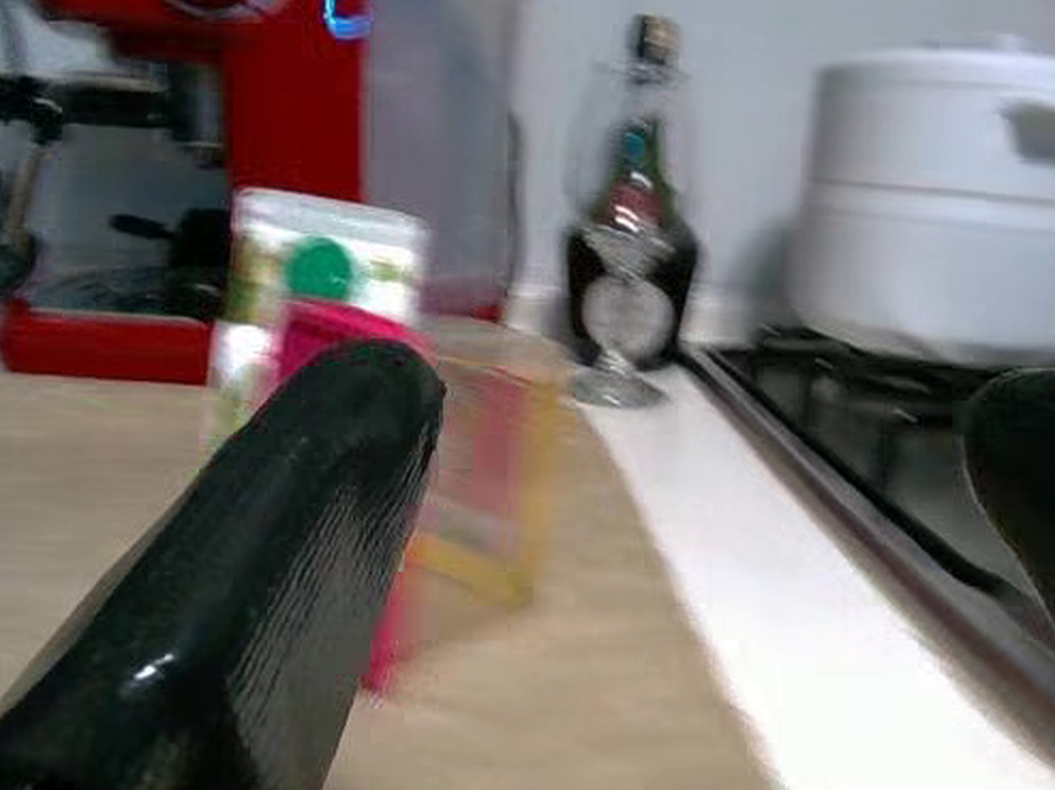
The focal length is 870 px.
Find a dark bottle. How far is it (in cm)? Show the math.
Position in the image: (632, 193)
Endpoints: (621, 343), (661, 20)
Span in pixels = √((661 − 621)² + (343 − 20)²) = 325 px
True span ≈ 22.0 cm
Depth = focal length × true span / span in pixels = 870 × 22.0 / 325 = 58.9 cm
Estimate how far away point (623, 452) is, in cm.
43.0
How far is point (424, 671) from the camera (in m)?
0.23
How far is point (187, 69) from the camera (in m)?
0.47
